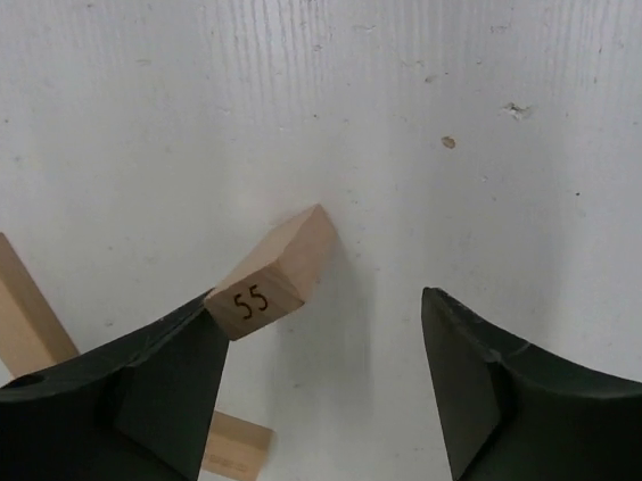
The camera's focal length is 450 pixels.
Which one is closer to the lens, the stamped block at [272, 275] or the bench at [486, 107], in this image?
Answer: The stamped block.
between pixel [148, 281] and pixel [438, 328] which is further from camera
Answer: Pixel [148, 281].
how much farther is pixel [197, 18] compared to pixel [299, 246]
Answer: ~2.7 centimetres.
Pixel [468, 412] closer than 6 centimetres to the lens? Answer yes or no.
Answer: No.
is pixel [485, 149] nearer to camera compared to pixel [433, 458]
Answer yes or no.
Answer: Yes.
